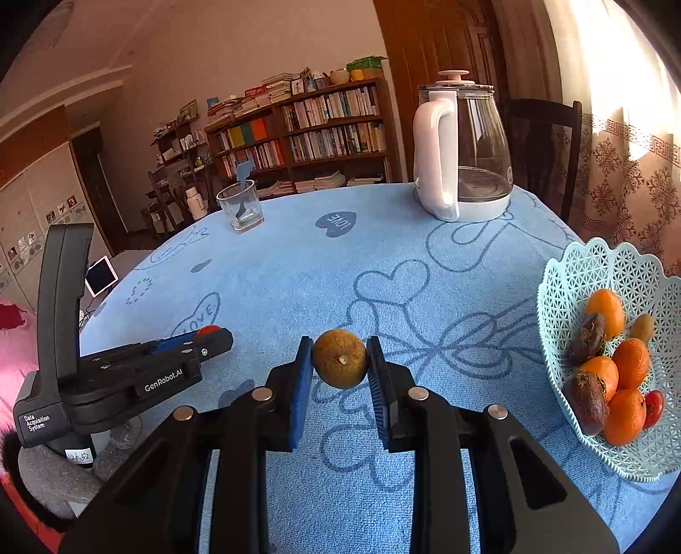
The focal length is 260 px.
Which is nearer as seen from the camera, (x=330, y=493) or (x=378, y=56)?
(x=330, y=493)

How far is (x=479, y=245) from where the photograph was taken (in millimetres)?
265

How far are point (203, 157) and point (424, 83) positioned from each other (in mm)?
2318

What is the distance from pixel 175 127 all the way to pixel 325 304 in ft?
10.143

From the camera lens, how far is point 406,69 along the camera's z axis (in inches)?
52.12

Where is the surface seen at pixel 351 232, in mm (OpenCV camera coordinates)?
(19, -61, 346)

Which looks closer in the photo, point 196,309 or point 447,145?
point 447,145

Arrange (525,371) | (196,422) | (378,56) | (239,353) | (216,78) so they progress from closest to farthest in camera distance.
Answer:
(196,422), (525,371), (239,353), (378,56), (216,78)

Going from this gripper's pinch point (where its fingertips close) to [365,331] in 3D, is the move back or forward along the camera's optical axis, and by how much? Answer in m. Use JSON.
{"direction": "forward", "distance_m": 0.084}

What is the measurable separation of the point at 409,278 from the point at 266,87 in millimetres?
2007

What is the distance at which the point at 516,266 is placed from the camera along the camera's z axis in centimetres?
22.6

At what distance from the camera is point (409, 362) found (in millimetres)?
179

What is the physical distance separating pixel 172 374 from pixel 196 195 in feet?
6.631

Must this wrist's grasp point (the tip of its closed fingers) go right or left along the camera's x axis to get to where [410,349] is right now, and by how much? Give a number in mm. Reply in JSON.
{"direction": "right", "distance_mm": 54}

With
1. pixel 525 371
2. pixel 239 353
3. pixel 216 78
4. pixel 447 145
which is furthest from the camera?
pixel 216 78

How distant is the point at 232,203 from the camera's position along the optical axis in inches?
15.98

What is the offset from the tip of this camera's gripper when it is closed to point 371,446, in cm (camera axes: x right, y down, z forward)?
(2.0, 6.7, 0.8)

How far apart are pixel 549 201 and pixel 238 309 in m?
1.219

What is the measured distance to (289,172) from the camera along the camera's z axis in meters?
1.976

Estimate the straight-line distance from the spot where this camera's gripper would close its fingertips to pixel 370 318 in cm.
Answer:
9.8

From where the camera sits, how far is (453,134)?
250 mm

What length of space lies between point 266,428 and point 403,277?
0.691 ft

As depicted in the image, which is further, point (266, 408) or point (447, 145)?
point (447, 145)

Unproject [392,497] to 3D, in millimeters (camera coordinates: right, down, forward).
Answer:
(31, 124, 107)

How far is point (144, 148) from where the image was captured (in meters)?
2.564

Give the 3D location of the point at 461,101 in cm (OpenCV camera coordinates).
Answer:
(15.4, -22.1, 24.4)

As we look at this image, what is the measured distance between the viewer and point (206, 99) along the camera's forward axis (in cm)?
190.8
